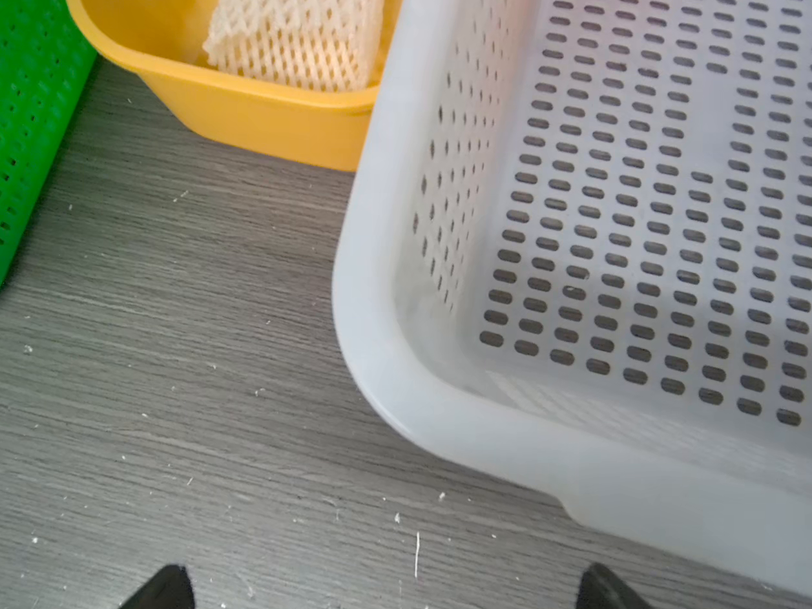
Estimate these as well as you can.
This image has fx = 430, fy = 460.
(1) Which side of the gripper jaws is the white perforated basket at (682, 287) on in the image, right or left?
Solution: right
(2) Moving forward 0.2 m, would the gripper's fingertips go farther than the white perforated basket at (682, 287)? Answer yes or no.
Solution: yes
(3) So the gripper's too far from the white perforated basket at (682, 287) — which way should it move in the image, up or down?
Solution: up
